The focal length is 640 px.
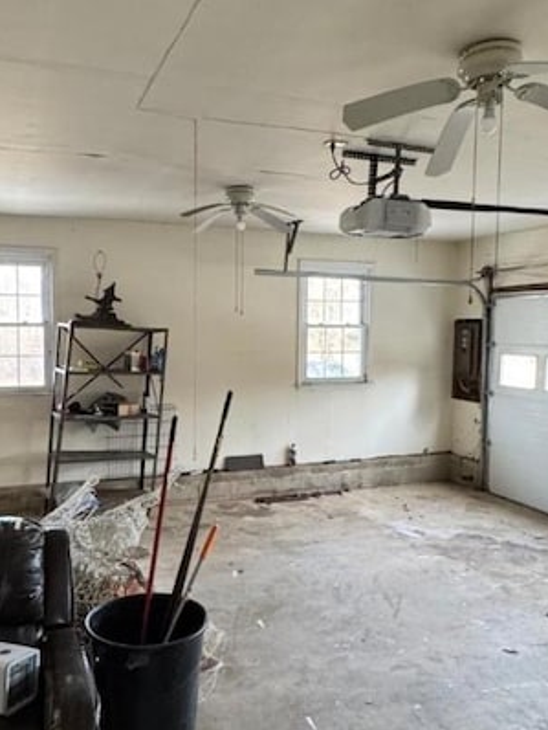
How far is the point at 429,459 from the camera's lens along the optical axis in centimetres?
756

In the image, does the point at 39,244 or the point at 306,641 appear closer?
the point at 306,641

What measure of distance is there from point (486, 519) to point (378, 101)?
16.0ft

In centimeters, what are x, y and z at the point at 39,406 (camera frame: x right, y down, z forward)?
(-220, 39, 584)

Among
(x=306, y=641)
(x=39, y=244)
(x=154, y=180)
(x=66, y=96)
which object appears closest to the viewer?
(x=66, y=96)

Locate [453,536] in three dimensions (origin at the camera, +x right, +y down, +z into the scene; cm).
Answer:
(150, 146, 556)

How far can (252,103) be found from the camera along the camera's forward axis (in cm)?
287

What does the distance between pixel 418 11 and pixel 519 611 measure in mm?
3512

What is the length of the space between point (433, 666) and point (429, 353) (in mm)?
4583

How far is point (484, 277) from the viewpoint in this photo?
703cm

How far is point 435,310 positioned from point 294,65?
5.41 metres

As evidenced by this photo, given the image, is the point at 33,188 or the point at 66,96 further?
the point at 33,188

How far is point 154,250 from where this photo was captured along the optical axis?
6139 mm

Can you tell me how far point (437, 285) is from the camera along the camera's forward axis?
727cm

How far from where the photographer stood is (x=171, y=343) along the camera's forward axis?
6.27 metres

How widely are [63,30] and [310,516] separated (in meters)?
4.72

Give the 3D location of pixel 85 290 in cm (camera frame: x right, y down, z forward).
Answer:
(-178, -69, 591)

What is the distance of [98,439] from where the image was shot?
5991 mm

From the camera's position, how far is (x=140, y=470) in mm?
6016

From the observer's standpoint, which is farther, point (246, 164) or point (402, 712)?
point (246, 164)

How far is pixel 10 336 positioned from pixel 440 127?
418 centimetres

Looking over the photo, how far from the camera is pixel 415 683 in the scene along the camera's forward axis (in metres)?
3.21

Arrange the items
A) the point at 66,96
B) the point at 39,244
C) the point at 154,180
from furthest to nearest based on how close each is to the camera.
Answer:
the point at 39,244
the point at 154,180
the point at 66,96
